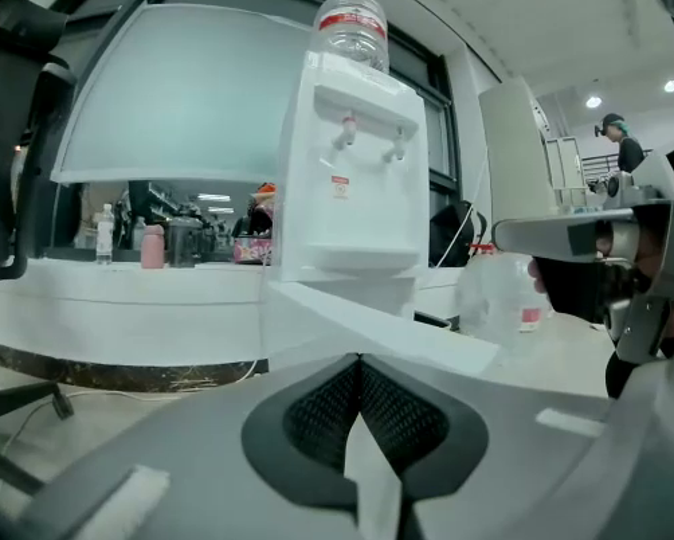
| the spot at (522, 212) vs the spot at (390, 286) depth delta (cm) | 57 |
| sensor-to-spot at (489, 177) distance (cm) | 116 |
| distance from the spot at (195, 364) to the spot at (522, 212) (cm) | 181 |
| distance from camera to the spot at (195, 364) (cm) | 54 |
